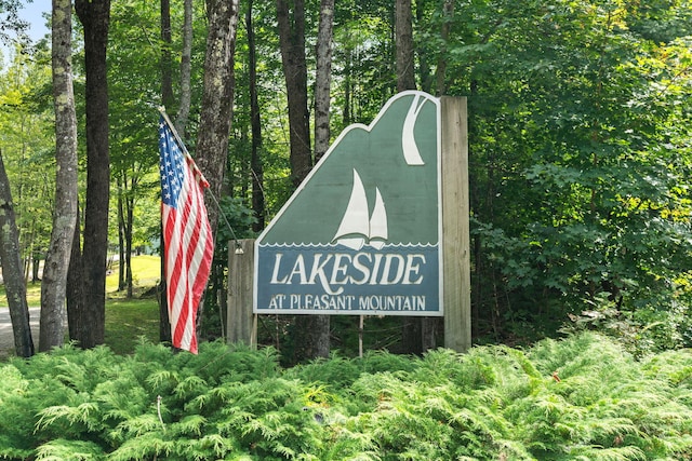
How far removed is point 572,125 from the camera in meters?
8.97

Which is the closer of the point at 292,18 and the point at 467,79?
the point at 467,79

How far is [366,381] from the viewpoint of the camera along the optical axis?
4.93m

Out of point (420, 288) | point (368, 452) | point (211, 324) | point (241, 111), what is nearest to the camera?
point (368, 452)

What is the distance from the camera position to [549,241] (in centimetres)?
873

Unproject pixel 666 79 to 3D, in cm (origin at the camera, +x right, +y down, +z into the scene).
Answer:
(439, -207, 832)

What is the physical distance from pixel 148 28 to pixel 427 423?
42.4 ft

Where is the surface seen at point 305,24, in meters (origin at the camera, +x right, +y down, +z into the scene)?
(-1.20, -6.13, 18.06)

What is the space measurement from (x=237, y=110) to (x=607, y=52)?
13931mm

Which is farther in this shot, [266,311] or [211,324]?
[211,324]

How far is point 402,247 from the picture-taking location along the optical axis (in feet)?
19.4

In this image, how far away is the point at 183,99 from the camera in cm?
1327

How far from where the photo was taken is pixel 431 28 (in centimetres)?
1153

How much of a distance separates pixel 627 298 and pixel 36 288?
3156 cm

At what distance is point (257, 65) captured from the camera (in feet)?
73.3

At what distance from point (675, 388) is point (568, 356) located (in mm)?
866

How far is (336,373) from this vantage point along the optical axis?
548 centimetres

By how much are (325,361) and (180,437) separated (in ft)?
7.32

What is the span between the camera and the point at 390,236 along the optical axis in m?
5.89

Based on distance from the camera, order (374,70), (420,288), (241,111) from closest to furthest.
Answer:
(420,288), (374,70), (241,111)

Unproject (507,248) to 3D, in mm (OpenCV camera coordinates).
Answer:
(2413, 274, 9078)

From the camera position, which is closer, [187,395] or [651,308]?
[187,395]

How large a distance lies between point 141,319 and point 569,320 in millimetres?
12209
